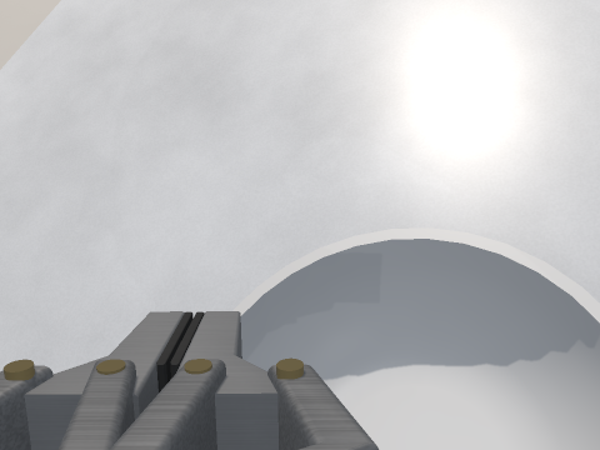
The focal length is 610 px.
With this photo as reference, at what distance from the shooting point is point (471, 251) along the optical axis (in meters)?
0.142

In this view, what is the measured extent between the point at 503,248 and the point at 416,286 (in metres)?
0.025

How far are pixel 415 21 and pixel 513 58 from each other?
41 mm

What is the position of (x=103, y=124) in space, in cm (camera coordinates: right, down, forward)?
(-8.1, -4.1, 25.5)

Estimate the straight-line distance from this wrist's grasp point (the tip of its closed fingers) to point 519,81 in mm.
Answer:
132

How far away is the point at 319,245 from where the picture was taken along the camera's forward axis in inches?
7.47

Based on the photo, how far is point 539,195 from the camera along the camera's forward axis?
0.172 metres

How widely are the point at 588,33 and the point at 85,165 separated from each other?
0.190 meters

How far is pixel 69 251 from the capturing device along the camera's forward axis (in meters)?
0.226

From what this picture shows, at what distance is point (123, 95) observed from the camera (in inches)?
10.25

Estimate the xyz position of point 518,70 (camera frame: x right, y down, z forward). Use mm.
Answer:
(71, -50, 197)

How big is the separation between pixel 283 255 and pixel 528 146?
8.2 cm

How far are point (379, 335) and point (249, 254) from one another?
0.056 meters

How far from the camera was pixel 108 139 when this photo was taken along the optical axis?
0.819 feet

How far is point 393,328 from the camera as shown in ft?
0.522

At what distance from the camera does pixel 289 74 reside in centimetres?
23.2

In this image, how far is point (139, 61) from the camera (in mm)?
268

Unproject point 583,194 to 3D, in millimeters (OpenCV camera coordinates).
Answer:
(79, -9, 168)

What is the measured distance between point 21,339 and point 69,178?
0.067 metres
